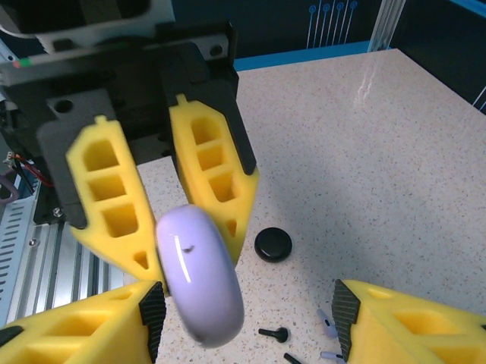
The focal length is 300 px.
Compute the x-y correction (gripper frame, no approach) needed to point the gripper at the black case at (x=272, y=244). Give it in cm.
The alignment correction needed for the black case at (x=272, y=244) in the gripper's frame is 3.5 cm right and 16.6 cm down.
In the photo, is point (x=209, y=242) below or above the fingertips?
Point (x=209, y=242) appears above the fingertips in the photo.
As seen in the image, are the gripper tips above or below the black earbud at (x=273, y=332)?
In the image, the gripper tips are above the black earbud at (x=273, y=332).
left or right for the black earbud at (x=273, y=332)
Right.
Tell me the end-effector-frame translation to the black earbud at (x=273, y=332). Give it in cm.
Move 3.1 cm right, 21.8 cm down and 15.2 cm forward.
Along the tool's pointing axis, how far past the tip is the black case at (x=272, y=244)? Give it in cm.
The black case at (x=272, y=244): 24.1 cm.
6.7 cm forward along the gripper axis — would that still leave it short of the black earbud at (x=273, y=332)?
Yes.
